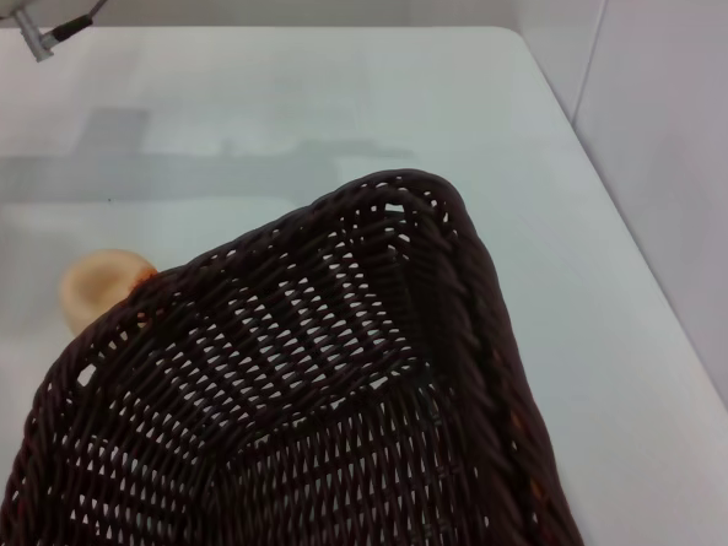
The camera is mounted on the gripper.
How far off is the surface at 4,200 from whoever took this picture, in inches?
20.6 inches

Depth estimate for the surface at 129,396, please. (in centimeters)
32.8 centimeters

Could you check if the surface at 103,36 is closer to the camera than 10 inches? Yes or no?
no

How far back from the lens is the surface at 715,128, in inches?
16.5 inches

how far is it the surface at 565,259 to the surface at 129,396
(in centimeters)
30.4 centimeters

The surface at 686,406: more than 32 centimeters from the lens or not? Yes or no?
yes

